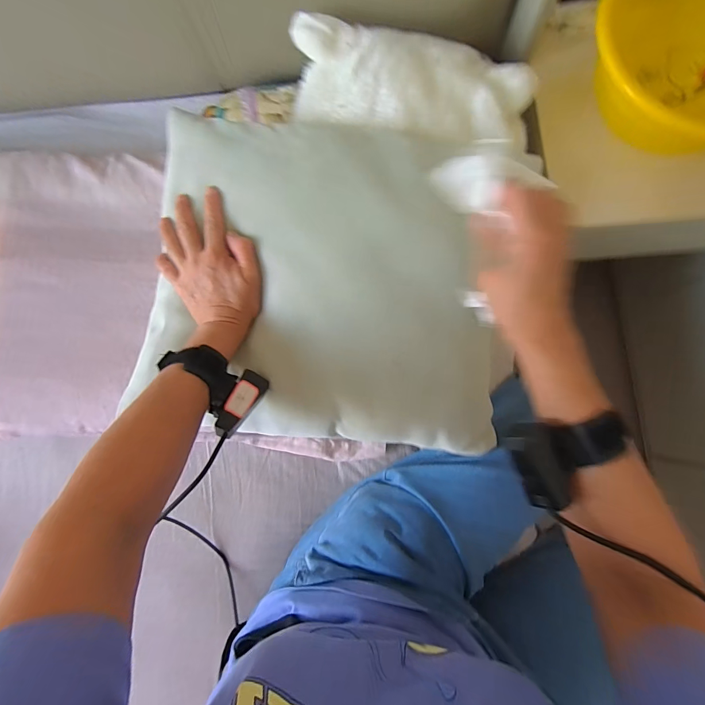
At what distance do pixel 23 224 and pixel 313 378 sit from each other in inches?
18.82

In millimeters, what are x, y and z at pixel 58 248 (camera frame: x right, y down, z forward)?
(-410, -145, 509)

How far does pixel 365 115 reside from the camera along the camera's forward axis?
1.447 ft

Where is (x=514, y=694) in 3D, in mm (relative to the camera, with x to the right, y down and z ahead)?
(108, 227, 243)

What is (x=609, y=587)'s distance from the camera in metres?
0.298

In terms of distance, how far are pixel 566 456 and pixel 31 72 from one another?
1219 millimetres

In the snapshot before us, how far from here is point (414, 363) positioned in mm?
406

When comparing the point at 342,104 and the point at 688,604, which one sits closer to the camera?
the point at 688,604

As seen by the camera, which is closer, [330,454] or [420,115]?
[420,115]

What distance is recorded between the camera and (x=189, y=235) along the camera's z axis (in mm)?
409

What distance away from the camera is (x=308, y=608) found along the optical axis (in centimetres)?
38.4

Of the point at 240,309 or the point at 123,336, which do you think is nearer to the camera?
the point at 240,309

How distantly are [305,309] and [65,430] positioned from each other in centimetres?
39.8

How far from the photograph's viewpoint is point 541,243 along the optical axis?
0.287 metres

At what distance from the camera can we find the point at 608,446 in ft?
0.955

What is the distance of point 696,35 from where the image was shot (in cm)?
48.8

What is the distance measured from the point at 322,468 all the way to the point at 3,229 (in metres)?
0.559

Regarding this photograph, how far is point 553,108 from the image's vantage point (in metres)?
0.573

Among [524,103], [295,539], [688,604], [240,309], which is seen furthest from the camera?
[295,539]

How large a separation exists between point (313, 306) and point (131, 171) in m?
0.377

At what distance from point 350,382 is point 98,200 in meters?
0.452

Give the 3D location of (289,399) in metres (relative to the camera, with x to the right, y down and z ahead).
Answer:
(-0.071, 0.053, 0.410)

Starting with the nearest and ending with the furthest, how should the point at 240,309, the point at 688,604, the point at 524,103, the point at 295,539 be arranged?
the point at 688,604 → the point at 240,309 → the point at 524,103 → the point at 295,539
